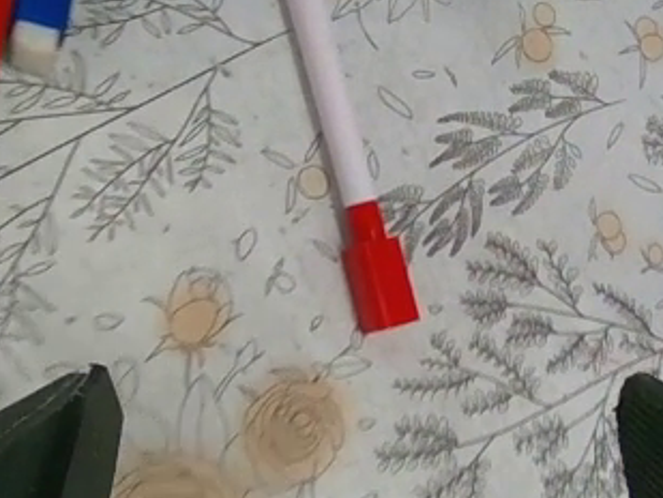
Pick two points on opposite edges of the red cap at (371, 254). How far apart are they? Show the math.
Physical size ≈ 3.3 cm
Endpoints: (359, 205), (391, 328)
Size in the image = √((391 - 359)² + (328 - 205)²) = 127 px
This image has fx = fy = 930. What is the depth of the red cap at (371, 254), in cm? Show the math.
Depth = focal length × physical size / size in the image = 930 × 3.3 / 127 = 24.2 cm
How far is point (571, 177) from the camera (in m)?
0.285
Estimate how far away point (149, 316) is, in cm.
22.3
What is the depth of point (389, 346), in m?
0.250
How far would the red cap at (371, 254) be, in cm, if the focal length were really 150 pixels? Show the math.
Depth = focal length × physical size / size in the image = 150 × 3.3 / 127 = 3.9 cm
